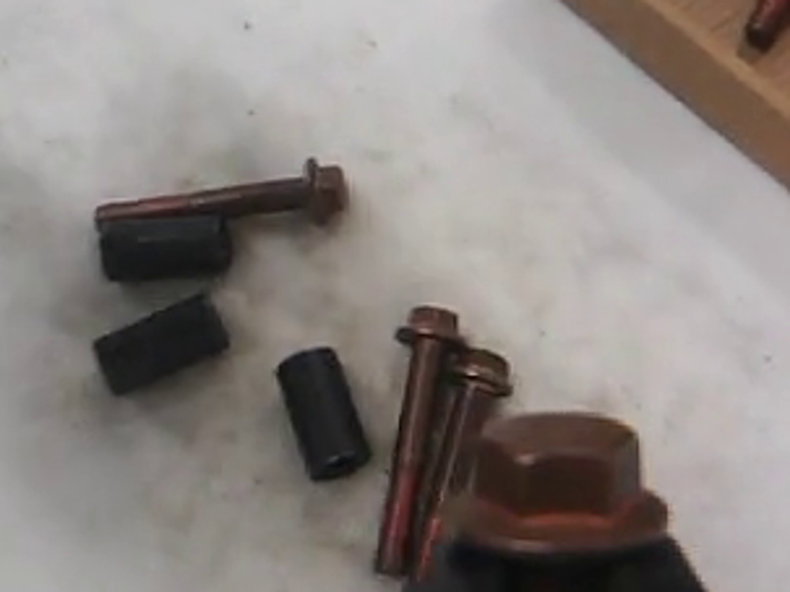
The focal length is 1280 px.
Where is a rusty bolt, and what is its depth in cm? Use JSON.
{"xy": [559, 475], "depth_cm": 11.0}
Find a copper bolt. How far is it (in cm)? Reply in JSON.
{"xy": [431, 332], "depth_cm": 36.1}
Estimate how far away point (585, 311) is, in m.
0.383
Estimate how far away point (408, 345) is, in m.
0.371
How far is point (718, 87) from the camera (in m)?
0.387
